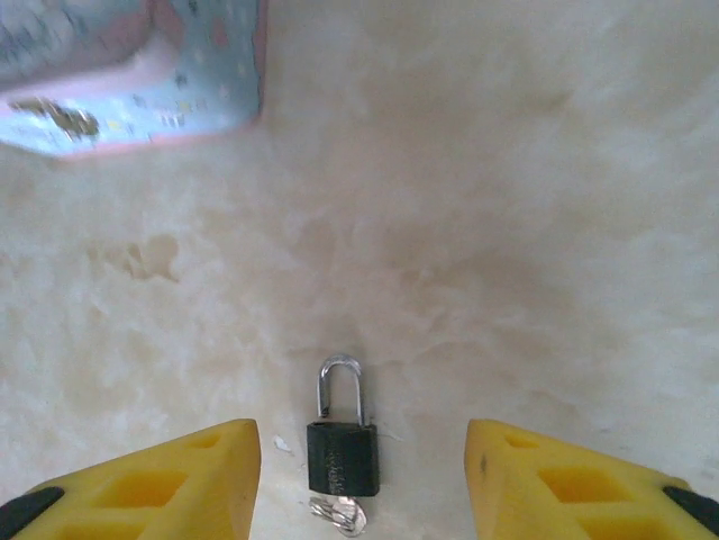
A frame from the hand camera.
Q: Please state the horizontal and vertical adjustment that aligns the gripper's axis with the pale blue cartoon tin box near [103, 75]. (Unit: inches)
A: left: 3.9 in, then up: 2.7 in
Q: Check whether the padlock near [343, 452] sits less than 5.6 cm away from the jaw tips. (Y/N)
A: N
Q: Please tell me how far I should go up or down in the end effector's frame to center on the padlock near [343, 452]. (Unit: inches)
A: down: 3.0 in
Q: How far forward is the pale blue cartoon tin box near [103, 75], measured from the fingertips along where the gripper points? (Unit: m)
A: 0.119 m
